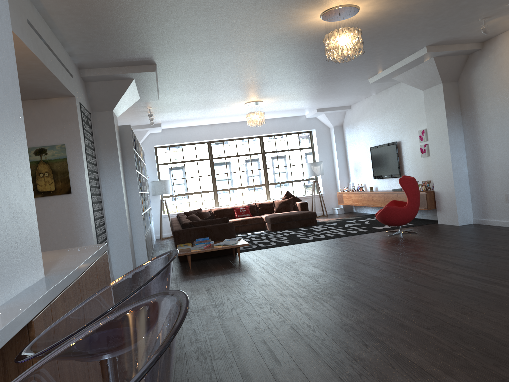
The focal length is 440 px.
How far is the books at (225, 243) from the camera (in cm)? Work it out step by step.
Endpoints: (214, 244), (237, 243)
Physical size ~ 37.2 cm
Size in pixels = sqrt((237 - 214)**2 + (244 - 243)**2) = 23 px
Depth = focal length * physical size / size in pixels = 440 * 37.2 / 23 = 711.7 cm
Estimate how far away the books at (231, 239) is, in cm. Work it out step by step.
Endpoints: (223, 241), (241, 238)
Physical size ~ 30.7 cm
Size in pixels = sqrt((241 - 223)**2 + (241 - 238)**2) = 18 px
Depth = focal length * physical size / size in pixels = 440 * 30.7 / 18 = 750.4 cm
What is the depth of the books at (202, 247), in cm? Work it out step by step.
Endpoints: (190, 248), (211, 245)
Physical size ~ 33.0 cm
Size in pixels = sqrt((211 - 190)**2 + (248 - 245)**2) = 21 px
Depth = focal length * physical size / size in pixels = 440 * 33.0 / 21 = 691.4 cm
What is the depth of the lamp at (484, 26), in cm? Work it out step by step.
Endpoints: (483, 18), (485, 34)
Physical size ~ 21.9 cm
Size in pixels = sqrt((485 - 483)**2 + (34 - 18)**2) = 16 px
Depth = focal length * physical size / size in pixels = 440 * 21.9 / 16 = 602.2 cm
